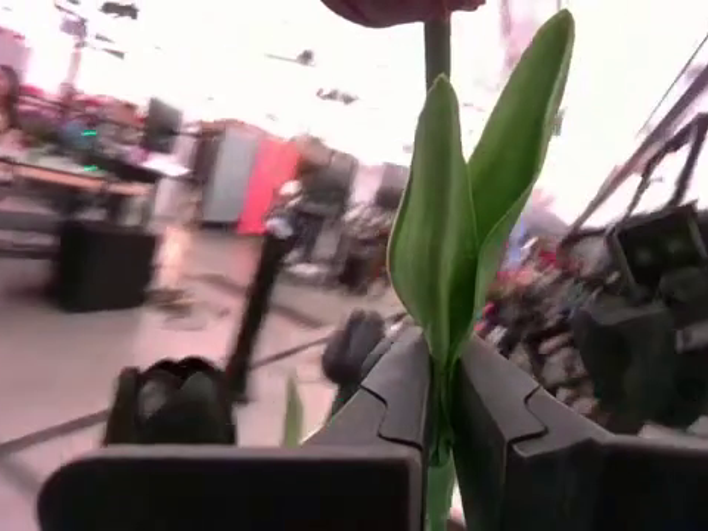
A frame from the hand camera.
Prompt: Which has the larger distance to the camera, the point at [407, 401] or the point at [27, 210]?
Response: The point at [27, 210] lies farther out.

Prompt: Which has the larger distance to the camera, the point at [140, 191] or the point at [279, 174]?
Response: The point at [279, 174] lies farther out.

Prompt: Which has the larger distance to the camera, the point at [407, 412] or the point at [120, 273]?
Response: The point at [120, 273] lies farther out.

